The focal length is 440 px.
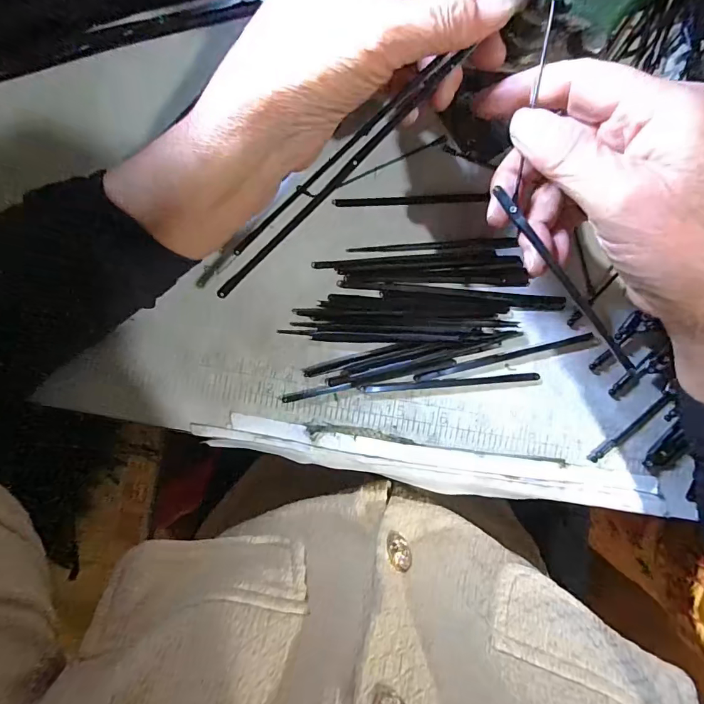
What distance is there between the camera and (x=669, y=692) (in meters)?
0.201

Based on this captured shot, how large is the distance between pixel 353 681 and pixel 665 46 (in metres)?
0.350

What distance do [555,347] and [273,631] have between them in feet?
0.662

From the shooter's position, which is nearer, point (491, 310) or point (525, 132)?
point (525, 132)

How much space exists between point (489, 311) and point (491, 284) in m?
0.016

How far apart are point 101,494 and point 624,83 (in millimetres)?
533

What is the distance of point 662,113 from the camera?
0.504 ft

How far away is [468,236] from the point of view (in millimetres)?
249

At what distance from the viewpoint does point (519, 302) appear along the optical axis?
0.247 metres

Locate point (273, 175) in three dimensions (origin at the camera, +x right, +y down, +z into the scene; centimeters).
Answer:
(-3.4, -7.7, 19.1)

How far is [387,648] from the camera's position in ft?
0.605

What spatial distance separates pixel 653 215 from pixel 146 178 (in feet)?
0.614

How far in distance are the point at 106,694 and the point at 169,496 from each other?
1.297 feet

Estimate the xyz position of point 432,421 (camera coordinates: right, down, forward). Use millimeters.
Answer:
(46, 40, 251)

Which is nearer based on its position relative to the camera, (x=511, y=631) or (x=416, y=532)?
(x=511, y=631)

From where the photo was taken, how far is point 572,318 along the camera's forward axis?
246 millimetres

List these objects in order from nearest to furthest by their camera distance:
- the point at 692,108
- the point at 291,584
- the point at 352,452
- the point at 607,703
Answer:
the point at 692,108 < the point at 607,703 < the point at 291,584 < the point at 352,452

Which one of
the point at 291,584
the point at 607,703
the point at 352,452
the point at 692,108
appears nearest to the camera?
the point at 692,108

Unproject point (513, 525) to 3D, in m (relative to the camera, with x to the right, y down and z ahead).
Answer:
(0.137, 0.147, 0.372)

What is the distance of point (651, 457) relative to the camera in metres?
0.245

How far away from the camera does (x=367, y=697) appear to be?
0.547 feet

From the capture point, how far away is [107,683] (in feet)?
0.486

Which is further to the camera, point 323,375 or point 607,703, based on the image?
point 323,375
